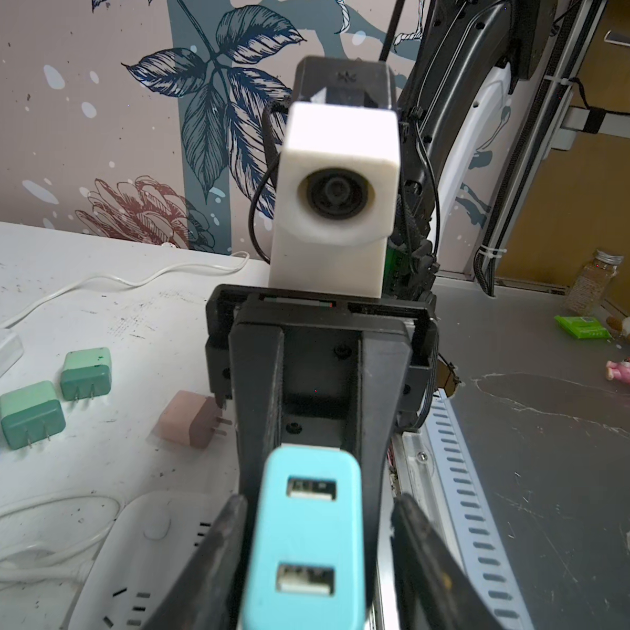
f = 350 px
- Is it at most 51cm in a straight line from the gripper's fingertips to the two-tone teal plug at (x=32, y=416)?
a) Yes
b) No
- a
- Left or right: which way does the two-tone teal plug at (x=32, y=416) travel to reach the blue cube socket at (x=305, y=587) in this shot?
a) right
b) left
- a
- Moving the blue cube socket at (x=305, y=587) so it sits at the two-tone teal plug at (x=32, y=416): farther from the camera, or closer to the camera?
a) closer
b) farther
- b
